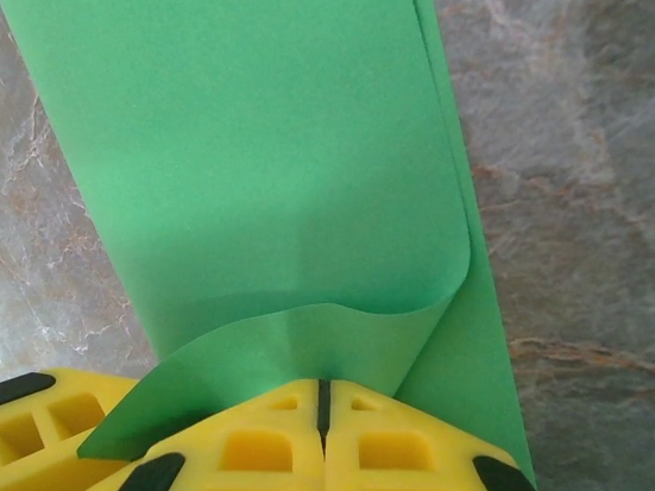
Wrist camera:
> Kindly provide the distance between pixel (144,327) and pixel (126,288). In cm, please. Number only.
1.2
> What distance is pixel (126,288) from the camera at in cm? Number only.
12.6
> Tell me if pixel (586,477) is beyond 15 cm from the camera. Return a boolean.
false
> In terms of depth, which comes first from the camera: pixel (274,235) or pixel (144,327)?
pixel (274,235)
